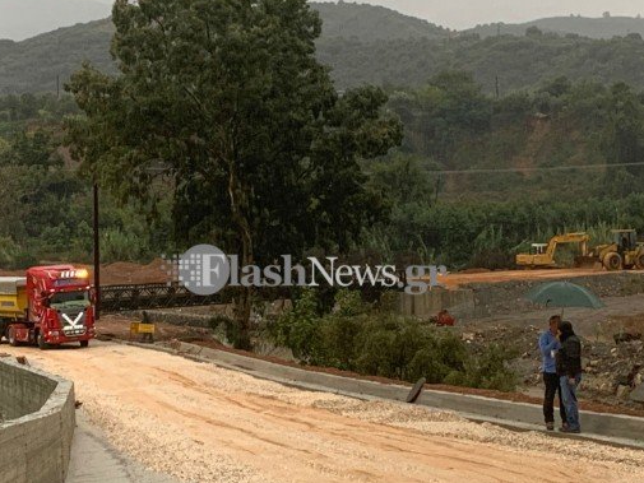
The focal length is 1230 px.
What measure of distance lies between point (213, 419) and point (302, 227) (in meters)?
23.2

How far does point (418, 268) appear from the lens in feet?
229

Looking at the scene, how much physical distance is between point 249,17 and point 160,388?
732 inches

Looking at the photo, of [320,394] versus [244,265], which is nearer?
[320,394]

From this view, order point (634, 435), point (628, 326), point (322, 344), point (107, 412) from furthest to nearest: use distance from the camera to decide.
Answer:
point (628, 326), point (322, 344), point (107, 412), point (634, 435)

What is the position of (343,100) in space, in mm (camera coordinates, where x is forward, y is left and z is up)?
(45516, -796, 5207)

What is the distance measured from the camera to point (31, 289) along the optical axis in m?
43.0

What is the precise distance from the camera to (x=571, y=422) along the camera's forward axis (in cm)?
1928

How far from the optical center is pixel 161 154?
43978mm

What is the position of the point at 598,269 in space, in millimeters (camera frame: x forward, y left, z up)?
(74014, -16562, -1682)

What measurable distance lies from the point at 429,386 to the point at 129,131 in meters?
21.1

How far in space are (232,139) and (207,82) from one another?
277cm

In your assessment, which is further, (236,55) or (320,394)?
(236,55)

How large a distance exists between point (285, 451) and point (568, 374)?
15.0 ft

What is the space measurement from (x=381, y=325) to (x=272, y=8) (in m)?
16.2

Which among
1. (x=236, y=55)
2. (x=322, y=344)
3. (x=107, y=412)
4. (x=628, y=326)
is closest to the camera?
(x=107, y=412)

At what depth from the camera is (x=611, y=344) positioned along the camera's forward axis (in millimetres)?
45694

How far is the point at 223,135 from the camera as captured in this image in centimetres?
4474

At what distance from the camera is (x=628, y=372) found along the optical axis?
38358mm

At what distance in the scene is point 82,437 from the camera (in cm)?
2187

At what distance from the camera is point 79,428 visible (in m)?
23.2

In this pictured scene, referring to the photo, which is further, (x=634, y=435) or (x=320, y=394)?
(x=320, y=394)

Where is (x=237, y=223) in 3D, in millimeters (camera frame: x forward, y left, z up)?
(45739, 3124, 662)
